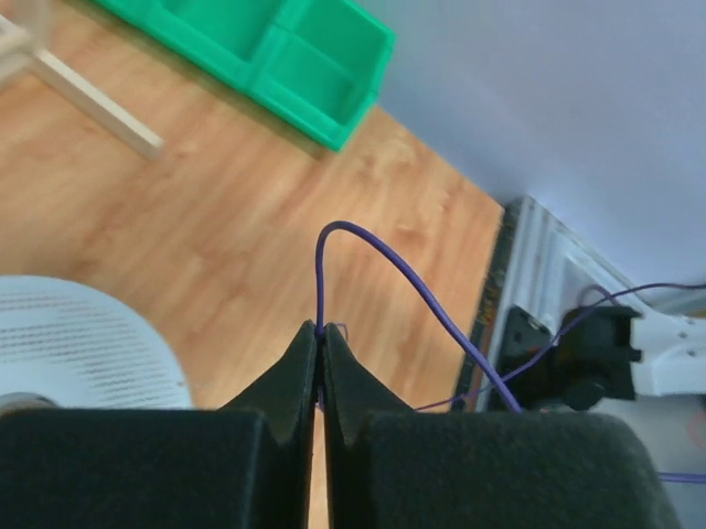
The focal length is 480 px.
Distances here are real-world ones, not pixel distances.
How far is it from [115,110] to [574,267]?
0.646m

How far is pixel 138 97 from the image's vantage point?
46.0cm

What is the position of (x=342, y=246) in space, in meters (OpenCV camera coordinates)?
(-0.012, -0.020, 0.519)

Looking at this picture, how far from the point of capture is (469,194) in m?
0.675

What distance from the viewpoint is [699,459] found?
0.693 meters

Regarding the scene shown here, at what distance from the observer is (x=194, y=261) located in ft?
1.383

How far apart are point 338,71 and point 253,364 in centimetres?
41.1

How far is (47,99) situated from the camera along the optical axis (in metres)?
0.409

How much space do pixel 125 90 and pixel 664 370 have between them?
556 millimetres

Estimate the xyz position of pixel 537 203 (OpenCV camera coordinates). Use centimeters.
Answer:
(28.3, -9.4, 75.3)

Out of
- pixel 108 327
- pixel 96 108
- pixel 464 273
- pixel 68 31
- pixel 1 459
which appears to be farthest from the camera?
pixel 464 273

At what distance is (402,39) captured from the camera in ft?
2.096

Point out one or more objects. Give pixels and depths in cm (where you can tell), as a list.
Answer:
- spool (10, 332): 26.9 cm
- cable (403, 266)

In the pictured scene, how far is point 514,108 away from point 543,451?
0.697 metres

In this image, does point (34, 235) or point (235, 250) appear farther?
point (235, 250)

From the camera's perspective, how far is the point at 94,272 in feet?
1.219

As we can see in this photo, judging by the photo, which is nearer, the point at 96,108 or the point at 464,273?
the point at 96,108

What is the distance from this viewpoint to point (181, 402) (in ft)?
0.998
